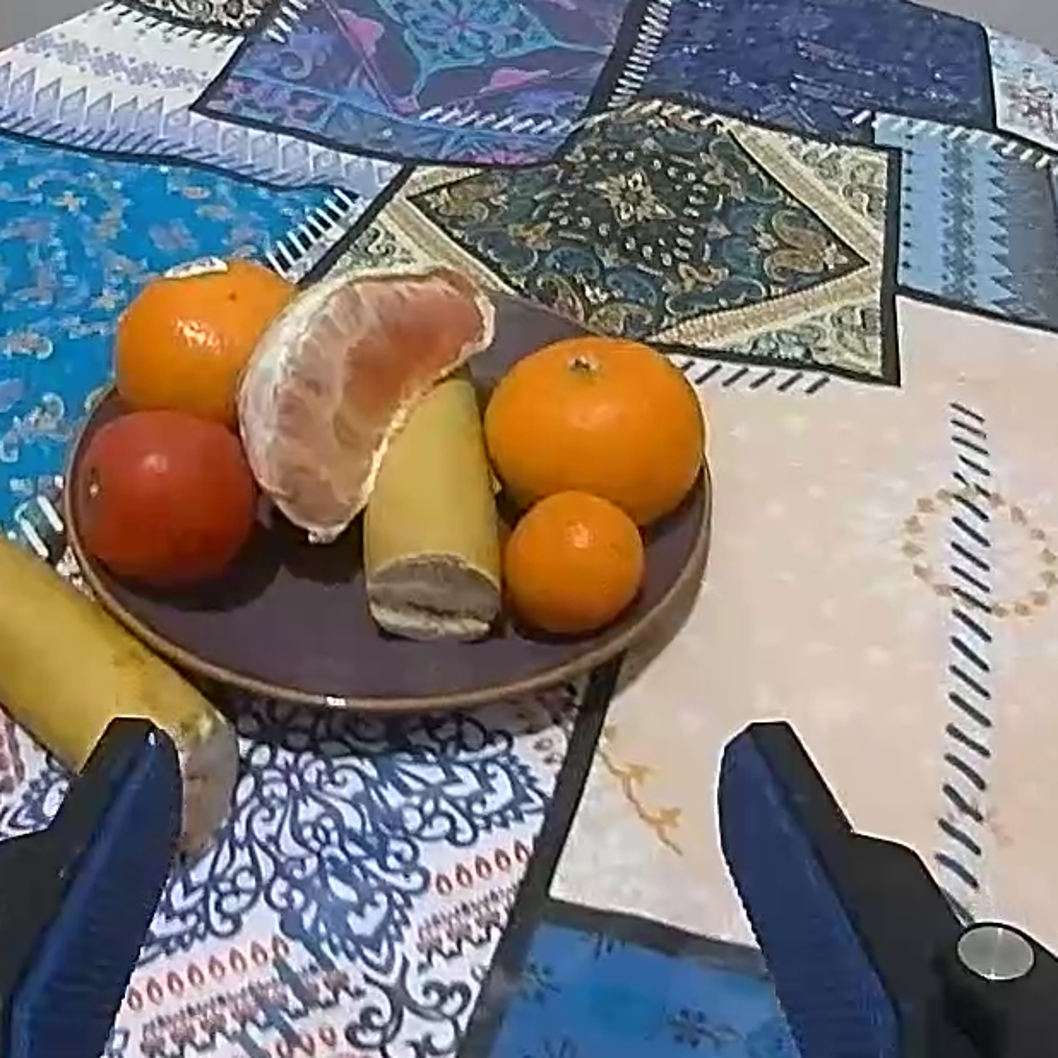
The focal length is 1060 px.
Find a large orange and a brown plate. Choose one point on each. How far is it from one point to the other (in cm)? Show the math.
Large orange: pixel (603, 415), depth ~ 28.9 cm
Brown plate: pixel (288, 624), depth ~ 28.5 cm
Gap across the image ~ 10.3 cm
Depth gap = 28.9 - 28.5 = 0.4 cm
Distance = sqrt(gap across the image**2 + depth gap**2) = sqrt(10.3**2 + 0.4**2) = 10.3 cm
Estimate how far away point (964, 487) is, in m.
0.322
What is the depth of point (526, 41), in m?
0.575
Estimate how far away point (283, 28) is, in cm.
56.0
